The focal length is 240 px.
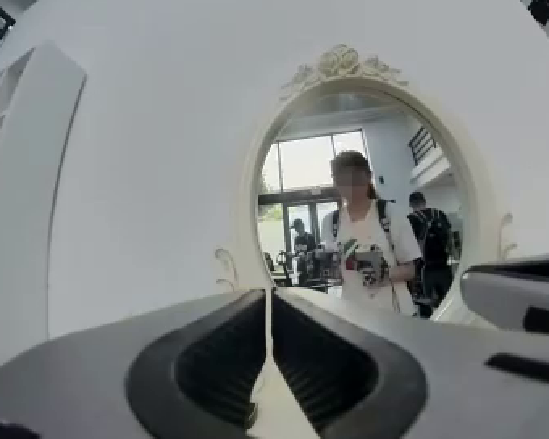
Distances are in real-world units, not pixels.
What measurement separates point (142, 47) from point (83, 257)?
766 mm

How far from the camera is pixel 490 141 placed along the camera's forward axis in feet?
1.370

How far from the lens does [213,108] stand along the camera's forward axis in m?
0.570

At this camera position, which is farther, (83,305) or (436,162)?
(83,305)

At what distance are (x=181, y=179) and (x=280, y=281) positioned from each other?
33.2 cm

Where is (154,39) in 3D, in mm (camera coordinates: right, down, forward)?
(-452, -650, 677)

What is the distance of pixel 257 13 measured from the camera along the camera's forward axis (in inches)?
23.28

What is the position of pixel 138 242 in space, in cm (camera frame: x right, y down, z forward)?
(-34.6, 7.1, 58.0)

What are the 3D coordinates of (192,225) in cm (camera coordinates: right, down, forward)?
(-18.7, 1.7, 54.8)

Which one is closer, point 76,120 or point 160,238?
point 160,238

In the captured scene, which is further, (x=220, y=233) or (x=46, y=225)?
(x=46, y=225)

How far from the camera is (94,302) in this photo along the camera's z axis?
59.8 cm

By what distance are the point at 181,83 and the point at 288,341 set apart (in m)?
0.732

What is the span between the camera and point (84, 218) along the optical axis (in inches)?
25.17

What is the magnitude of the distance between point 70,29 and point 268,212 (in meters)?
1.611

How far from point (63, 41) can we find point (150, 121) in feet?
3.655

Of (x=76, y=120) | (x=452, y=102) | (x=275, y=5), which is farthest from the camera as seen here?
(x=76, y=120)

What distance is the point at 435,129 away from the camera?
469 millimetres

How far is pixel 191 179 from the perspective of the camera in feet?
1.842

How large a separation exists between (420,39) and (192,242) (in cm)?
77.2

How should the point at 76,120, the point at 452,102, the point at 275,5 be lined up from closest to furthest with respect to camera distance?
1. the point at 452,102
2. the point at 275,5
3. the point at 76,120

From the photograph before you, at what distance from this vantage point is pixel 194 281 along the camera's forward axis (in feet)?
1.738

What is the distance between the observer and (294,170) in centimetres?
54.0
